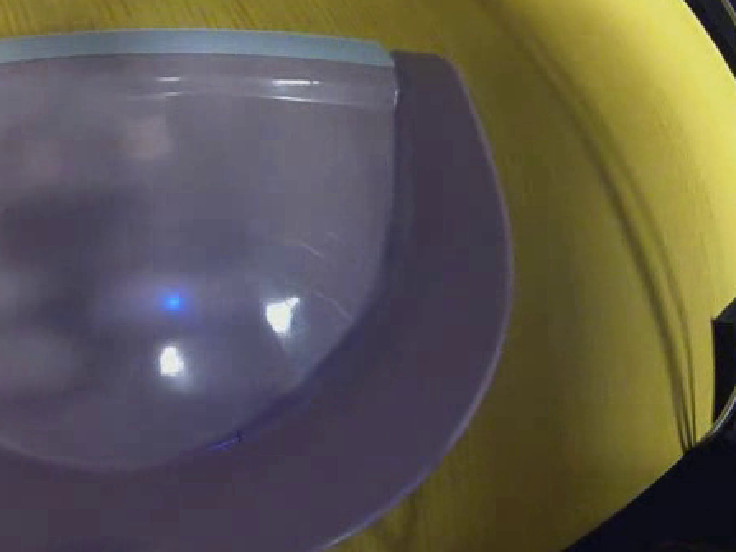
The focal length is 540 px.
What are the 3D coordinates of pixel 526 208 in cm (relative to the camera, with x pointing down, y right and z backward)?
(-3.2, 7.0, -21.6)

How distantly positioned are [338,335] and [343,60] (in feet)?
0.32

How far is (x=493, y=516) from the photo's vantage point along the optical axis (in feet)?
0.66

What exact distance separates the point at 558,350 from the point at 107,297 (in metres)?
0.18

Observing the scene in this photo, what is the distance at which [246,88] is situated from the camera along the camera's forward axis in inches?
5.72

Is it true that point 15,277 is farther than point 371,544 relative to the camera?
No

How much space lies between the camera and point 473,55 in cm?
21.6

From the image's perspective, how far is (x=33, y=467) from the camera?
0.337 feet

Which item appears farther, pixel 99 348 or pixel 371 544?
pixel 371 544

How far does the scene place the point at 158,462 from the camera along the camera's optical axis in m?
0.12

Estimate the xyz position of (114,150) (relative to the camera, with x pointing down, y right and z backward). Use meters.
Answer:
(-0.041, -0.066, -0.127)

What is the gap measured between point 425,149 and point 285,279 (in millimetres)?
66

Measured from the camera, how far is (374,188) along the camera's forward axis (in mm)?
163

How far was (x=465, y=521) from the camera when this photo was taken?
194 millimetres

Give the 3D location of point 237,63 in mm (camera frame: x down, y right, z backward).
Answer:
(-73, -33, -143)

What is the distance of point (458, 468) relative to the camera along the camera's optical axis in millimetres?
191

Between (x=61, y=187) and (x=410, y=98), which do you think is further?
(x=410, y=98)

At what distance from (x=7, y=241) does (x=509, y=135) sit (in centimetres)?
19.9

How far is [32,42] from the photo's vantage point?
0.12m

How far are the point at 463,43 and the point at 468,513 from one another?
0.719 ft

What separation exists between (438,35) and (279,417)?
186 mm
